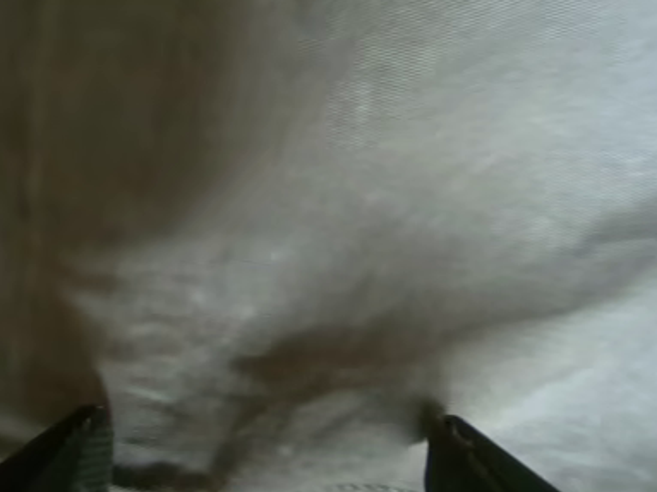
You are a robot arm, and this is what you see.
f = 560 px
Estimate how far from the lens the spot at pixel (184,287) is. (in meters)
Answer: 0.097 meters
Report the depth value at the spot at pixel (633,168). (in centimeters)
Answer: 10.3 centimeters
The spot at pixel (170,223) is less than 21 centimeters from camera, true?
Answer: yes
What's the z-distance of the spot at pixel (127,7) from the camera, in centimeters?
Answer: 7.7 centimeters
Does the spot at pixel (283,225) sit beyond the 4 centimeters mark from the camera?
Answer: yes
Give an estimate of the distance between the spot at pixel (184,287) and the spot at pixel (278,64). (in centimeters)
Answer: 4.1 centimeters
